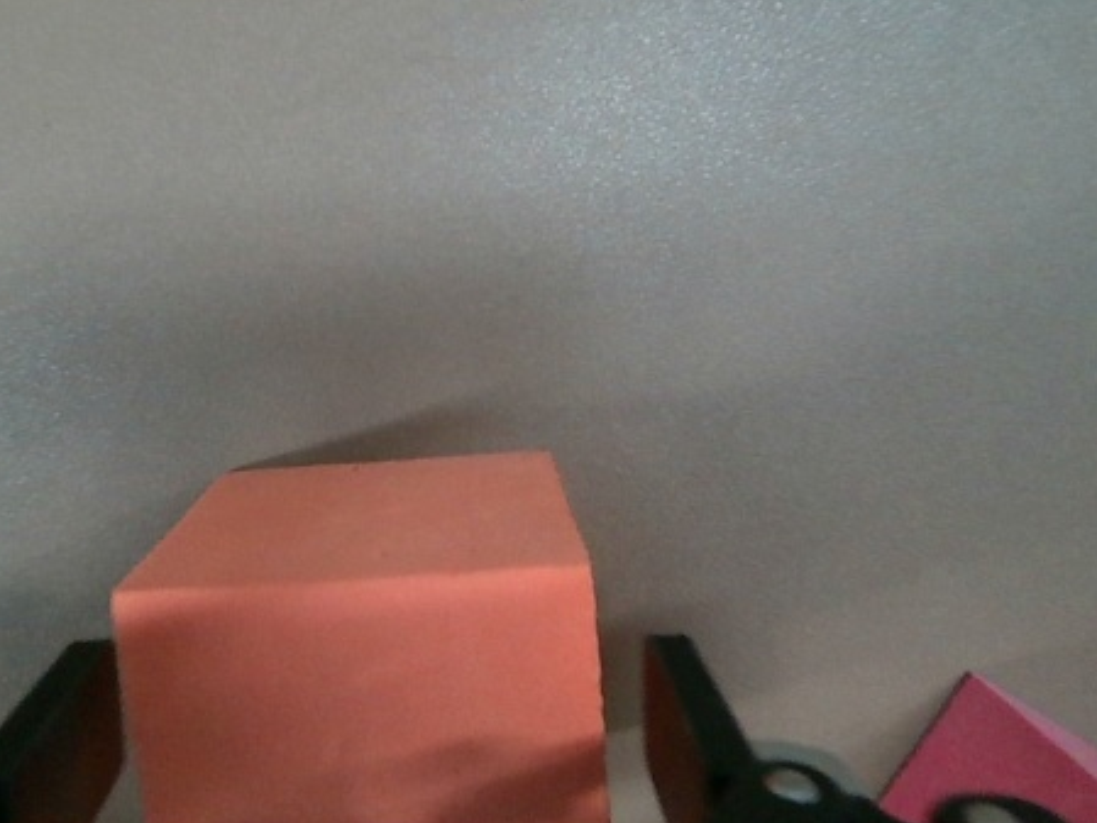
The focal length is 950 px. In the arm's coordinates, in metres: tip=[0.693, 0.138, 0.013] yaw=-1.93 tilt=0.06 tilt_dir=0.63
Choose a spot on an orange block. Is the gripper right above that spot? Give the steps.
Orange block: at (355, 641)
Spot straight below the gripper: (383, 653)
Gap right in the picture ≈ 0.001 m
Gap up in the picture ≈ 0.021 m
Picture right, in the arm's axes = (cos(yaw), sin(yaw)) = (cos(-1.93), sin(-1.93)) = (-0.352, -0.936)
Picture up, in the arm's axes = (-sin(yaw), cos(yaw)) = (0.936, -0.352)
Move = gap right × picture right + gap up × picture up = 0.001 × (-0.352, -0.936) + 0.021 × (0.936, -0.352) = (0.019, -0.008) m
New position = tip + move = (0.693, 0.138) + (0.019, -0.008) = (0.712, 0.130) m
Length of the move = √(0.019² + (-0.008)²) = 0.021 m
Lined up (within 0.02 m)? 0.021 ≥ 0.02, so no
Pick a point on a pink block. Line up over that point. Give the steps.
Pink block: at (985, 746)
Spot straight below the gripper: (383, 653)
Gap right in the picture ≈ 0.108 m
Gap up in the picture ≈ -0.020 m
Picture right, in the arm's axes = (cos(yaw), sin(yaw)) = (cos(-1.93), sin(-1.93)) = (-0.352, -0.936)
Picture up, in the arm's axes = (-sin(yaw), cos(yaw)) = (0.936, -0.352)
Move = gap right × picture right + gap up × picture up = 0.108 × (-0.352, -0.936) + (-0.020) × (0.936, -0.352) = (-0.057, -0.094) m
New position = tip + move = (0.693, 0.138) + (-0.057, -0.094) = (0.636, 0.044) m
Length of the move = √((-0.057)² + (-0.094)²) = 0.110 m
Lined up before the move (within 0.02 m)? 0.110 ≥ 0.02, so no
